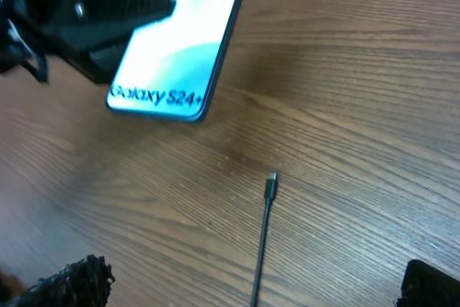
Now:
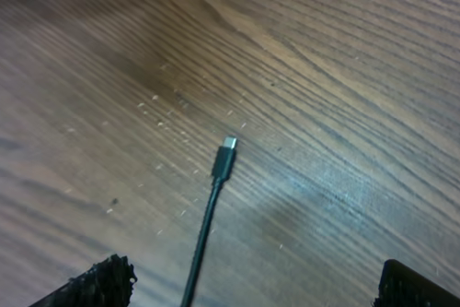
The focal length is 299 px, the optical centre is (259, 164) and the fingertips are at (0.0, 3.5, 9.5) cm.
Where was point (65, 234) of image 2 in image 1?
[185, 246]
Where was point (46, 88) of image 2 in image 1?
[167, 164]
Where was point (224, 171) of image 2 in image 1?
[271, 193]
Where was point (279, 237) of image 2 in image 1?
[311, 230]
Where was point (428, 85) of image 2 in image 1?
[397, 114]
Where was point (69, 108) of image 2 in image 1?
[179, 173]
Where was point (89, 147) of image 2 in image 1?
[192, 193]
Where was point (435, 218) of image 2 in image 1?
[417, 201]
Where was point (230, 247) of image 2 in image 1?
[281, 241]
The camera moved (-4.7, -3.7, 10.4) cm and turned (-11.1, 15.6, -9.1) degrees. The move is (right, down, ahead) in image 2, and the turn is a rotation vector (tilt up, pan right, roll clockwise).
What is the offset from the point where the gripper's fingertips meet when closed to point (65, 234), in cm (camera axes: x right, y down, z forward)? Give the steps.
Match in image 1: (185, 246)
Lens distortion: small
Without the rotation = (185, 246) rotated by (11.1, -15.6, 9.1) degrees = (85, 171)
Shift in y = 171 - 234 = -63 px
Pixels from centre = 171 - 164 = 7 px
Depth = (focal length * move down - pixels from centre * move ahead) / shift = (299 * (-3.7) - 7 * 10.4) / (-63) = (-1106.3 - 72.8) / (-63) = -1179.1 / (-63) = 18.7 cm
Right of the camera = (x - centre x) * depth / focal length = (65 - 259) * 18.7 / 299 = -12.1 cm
Down from the camera = (y - centre y) * depth / focal length = (234 - 164) * 18.7 / 299 = 4.4 cm
From the fingertips = (right, down, depth) - fingertips = (-12.1, 4.4, 18.7) - (0.0, 3.5, 9.5) = (-12.1, 0.9, 9.2) cm
Would closing now pinch that exact spot? no
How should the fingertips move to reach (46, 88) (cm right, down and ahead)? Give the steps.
Match in image 1: (167, 164)
Lens distortion: small, but the shift is too small to rely on once the turn is undone
Depth ≈ 21.3 cm
Right of the camera ≈ -15.4 cm
Down from the camera ≈ -5.5 cm
From the fingertips = (right, down, depth) - fingertips = (-15.4, -5.5, 21.3) - (0.0, 3.5, 9.5) = (-15.4, -9.0, 11.8) cm
Would closing now pinch that exact spot? no
